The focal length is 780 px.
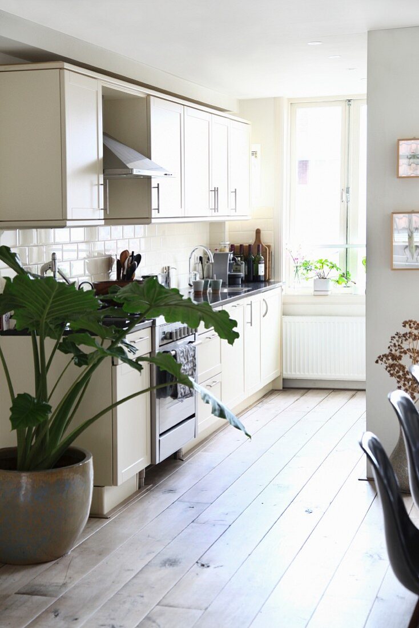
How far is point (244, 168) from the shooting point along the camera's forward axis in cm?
698

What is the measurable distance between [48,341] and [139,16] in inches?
70.1

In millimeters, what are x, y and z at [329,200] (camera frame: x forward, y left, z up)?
(7398, -1133, 1074)

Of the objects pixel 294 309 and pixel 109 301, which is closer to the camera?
pixel 109 301

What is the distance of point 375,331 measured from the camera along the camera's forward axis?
469 centimetres

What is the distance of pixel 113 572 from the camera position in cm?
346

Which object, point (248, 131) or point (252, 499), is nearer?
point (252, 499)

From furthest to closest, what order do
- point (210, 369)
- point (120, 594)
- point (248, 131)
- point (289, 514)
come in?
point (248, 131), point (210, 369), point (289, 514), point (120, 594)

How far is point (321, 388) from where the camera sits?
7395 mm

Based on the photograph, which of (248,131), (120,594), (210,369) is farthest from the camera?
(248,131)

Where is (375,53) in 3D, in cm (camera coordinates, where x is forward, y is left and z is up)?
(449, -95, 150)

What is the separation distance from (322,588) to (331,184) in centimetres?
479

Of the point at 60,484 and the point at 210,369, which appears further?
the point at 210,369

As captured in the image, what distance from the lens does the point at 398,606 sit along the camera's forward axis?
312 cm

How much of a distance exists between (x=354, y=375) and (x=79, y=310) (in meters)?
4.27

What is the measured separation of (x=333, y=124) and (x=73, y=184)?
372cm

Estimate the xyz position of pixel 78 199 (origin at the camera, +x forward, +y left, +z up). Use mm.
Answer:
(4352, 730, 638)

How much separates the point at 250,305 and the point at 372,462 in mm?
4404

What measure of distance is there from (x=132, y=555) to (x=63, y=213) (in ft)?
5.97

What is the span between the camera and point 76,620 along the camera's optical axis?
3.02 m

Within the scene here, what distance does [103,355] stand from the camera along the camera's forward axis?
3455 mm

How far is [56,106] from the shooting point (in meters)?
4.19

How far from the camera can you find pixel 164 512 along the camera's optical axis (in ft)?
13.8
